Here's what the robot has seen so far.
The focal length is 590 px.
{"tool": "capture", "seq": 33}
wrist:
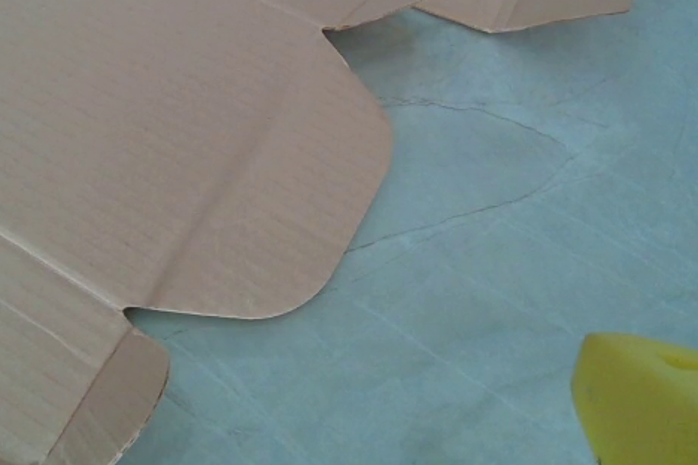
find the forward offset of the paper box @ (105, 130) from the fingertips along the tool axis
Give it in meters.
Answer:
0.088
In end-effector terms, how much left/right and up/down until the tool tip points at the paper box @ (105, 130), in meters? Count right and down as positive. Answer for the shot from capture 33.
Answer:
[-0.050, -0.002]
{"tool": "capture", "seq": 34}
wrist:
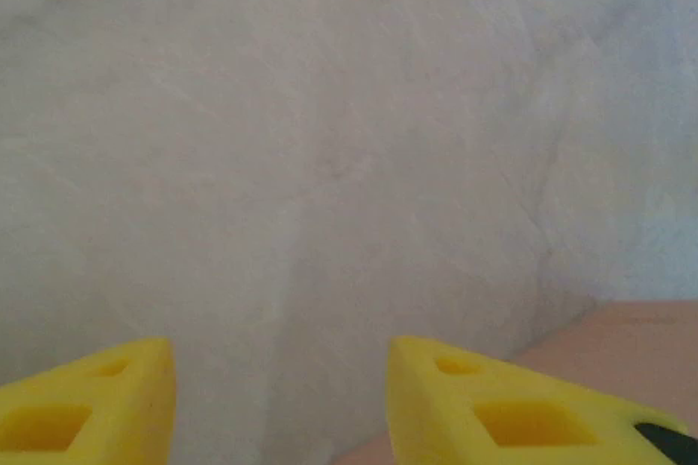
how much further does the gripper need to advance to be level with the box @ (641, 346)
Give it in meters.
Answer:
0.082
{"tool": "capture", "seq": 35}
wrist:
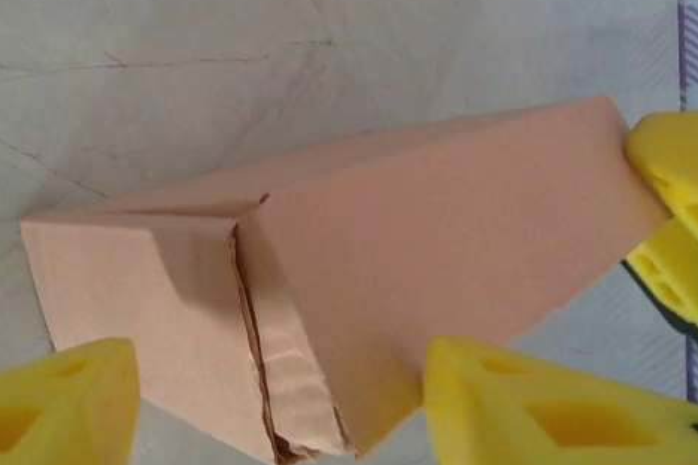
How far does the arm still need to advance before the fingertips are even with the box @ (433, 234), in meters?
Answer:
0.025
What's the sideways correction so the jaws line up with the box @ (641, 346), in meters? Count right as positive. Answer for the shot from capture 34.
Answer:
0.127
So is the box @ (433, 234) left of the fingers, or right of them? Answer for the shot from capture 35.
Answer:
right
